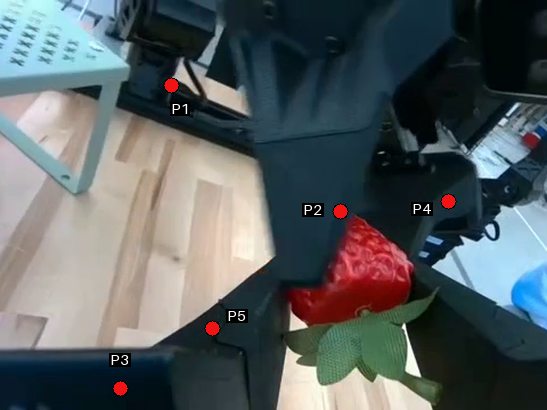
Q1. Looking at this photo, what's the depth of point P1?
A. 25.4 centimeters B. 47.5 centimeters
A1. B. 47.5 centimeters

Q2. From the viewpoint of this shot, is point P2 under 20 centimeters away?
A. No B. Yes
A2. B. Yes

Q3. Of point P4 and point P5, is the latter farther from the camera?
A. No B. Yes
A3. A. No

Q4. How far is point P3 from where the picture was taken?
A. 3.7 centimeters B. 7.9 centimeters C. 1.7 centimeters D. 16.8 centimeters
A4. A. 3.7 centimeters

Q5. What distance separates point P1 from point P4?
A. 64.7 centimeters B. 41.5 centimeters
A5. B. 41.5 centimeters

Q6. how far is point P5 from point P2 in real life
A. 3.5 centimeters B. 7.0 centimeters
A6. A. 3.5 centimeters

